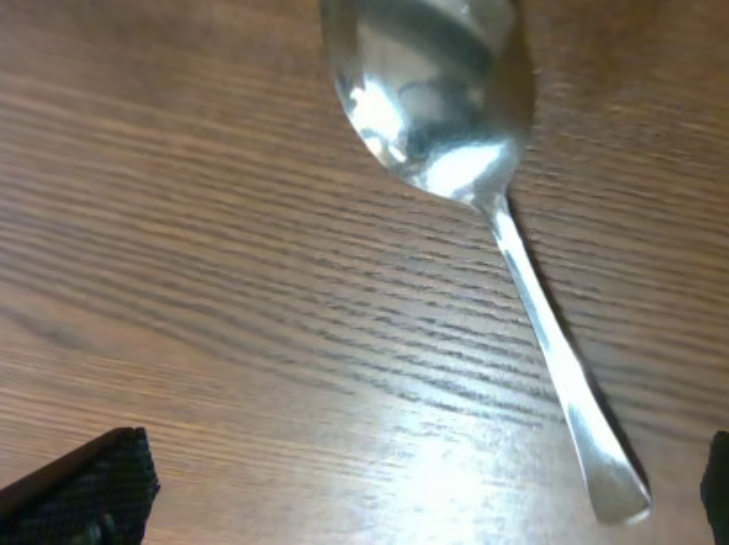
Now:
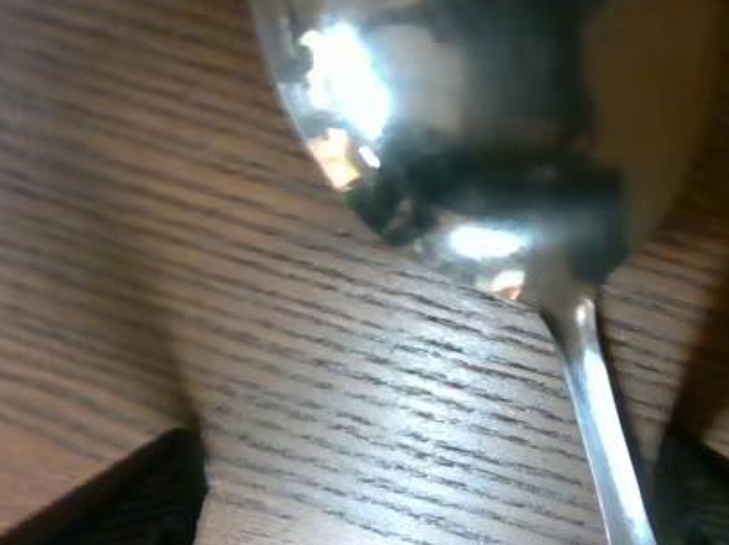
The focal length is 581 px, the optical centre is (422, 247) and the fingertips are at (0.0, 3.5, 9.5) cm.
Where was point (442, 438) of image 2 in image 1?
[443, 317]
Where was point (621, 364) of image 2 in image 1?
[538, 254]
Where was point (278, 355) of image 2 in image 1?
[342, 270]
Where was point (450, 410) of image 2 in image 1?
[445, 299]
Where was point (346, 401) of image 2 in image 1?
[384, 299]
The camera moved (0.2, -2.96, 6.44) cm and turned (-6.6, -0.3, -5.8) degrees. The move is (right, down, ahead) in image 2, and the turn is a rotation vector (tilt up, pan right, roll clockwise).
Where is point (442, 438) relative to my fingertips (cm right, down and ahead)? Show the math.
Same point in image 1: (443, 317)
Lens distortion: small
Without the rotation = (443, 317) rotated by (6.6, 0.3, 5.8) degrees = (442, 252)
Disparity in y = 252 - 438 = -186 px
Pixels from centre = 252 - 247 = 5 px
Depth = (focal length · move down - pixels from centre · move ahead) / disparity = (581 · (-2.96) - 5 · 6.44) / (-186) = (-1719.76 - 32.2) / (-186) = -1751.96 / (-186) = 9.4 cm
Right of the camera = (x - centre x) · depth / focal length = (442 - 422) · 9.4 / 581 = 0.3 cm
Down from the camera = (y - centre y) · depth / focal length = (438 - 247) · 9.4 / 581 = 3.1 cm
Offset = (right, down, depth) - fingertips = (0.3, 3.1, 9.4) - (0.0, 3.5, 9.5) = (0.3, -0.4, -0.1) cm
Between the fingers? yes
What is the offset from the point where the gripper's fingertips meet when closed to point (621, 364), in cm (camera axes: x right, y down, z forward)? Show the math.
Same point in image 1: (538, 254)
Lens distortion: small
Without the rotation = (538, 254) rotated by (6.6, 0.3, 5.8) degrees = (544, 199)
Disparity in y = 199 - 364 = -165 px
Pixels from centre = 199 - 247 = -48 px
Depth = (focal length · move down - pixels from centre · move ahead) / disparity = (581 · (-2.96) - (-48) · 6.44) / (-165) = (-1719.76 - (-309.12)) / (-165) = -1410.64 / (-165) = 8.5 cm
Right of the camera = (x - centre x) · depth / focal length = (621 - 422) · 8.5 / 581 = 2.9 cm
Down from the camera = (y - centre y) · depth / focal length = (364 - 247) · 8.5 / 581 = 1.7 cm
Offset = (right, down, depth) - fingertips = (2.9, 1.7, 8.5) - (0.0, 3.5, 9.5) = (2.9, -1.8, -1.0) cm
Between the fingers? no
